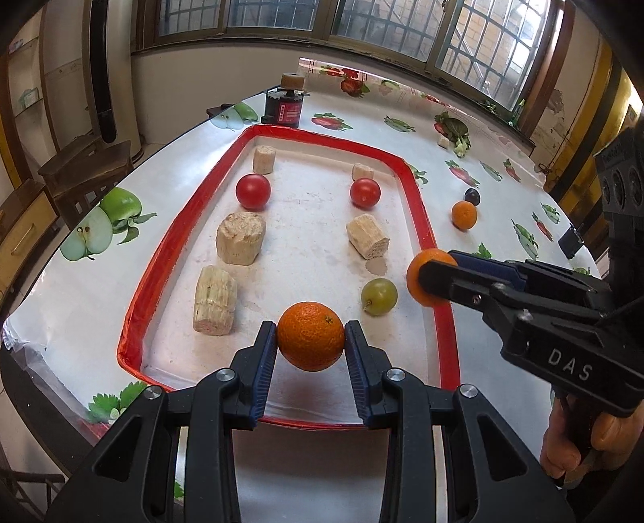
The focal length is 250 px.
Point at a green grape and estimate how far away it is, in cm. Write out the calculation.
Pixel: (378, 297)
Edge pixels: (379, 278), (379, 315)
Size in pixels = 315 − 278 = 37 px
Physical size ≈ 2.6 cm
Depth = focal length × physical size / size in pixels = 250 × 2.6 / 37 = 17.6 cm
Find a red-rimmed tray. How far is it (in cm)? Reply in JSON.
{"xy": [151, 302], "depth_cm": 13.5}
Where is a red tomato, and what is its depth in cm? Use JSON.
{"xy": [253, 188], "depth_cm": 20.3}
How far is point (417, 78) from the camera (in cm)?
93.2
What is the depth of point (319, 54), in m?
0.966
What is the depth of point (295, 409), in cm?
12.8
